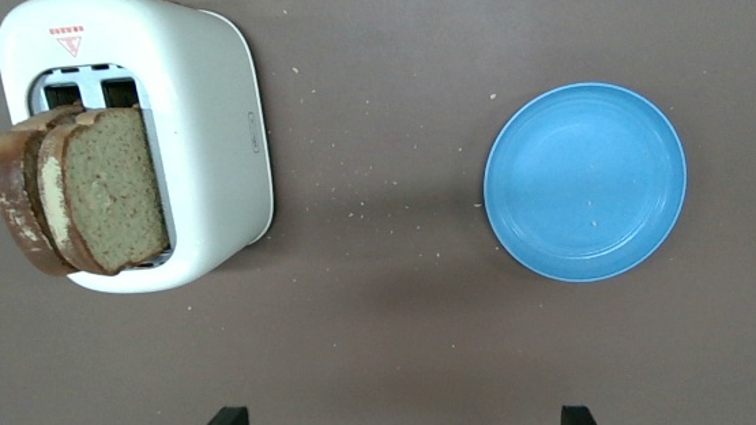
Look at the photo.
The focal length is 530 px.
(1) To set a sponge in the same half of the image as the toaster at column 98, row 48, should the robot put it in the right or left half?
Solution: Left
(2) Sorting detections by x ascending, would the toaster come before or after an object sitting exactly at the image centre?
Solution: Before
